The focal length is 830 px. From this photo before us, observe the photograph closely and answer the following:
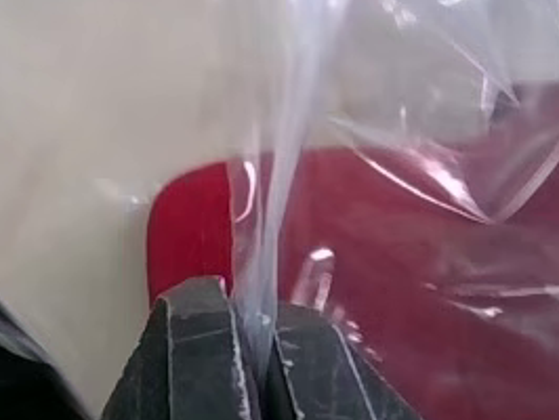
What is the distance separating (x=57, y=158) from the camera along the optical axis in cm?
18.5

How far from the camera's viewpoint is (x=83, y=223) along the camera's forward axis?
0.590 feet

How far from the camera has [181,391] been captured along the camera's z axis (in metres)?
0.071

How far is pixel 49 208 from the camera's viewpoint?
0.178m

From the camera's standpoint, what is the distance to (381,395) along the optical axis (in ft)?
0.244

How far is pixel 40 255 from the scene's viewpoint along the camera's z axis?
0.171 meters

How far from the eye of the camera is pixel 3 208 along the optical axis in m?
0.173

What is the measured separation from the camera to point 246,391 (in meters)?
0.072
